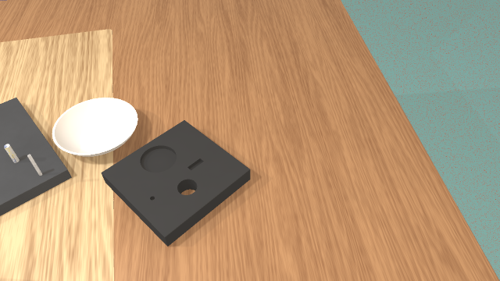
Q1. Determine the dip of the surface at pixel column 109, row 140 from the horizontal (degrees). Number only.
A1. 0

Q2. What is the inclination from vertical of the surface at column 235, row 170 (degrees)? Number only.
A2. 90

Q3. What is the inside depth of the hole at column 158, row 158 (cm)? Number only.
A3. 0.6

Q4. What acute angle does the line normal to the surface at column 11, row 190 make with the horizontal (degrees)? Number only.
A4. 90

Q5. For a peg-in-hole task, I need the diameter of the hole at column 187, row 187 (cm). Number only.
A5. 2.5

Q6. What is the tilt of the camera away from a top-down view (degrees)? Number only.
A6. 44

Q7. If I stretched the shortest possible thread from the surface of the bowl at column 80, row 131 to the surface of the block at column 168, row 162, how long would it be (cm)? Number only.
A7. 2.1

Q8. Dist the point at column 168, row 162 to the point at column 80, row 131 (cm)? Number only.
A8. 16.3

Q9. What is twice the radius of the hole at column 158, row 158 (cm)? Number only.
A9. 4.9

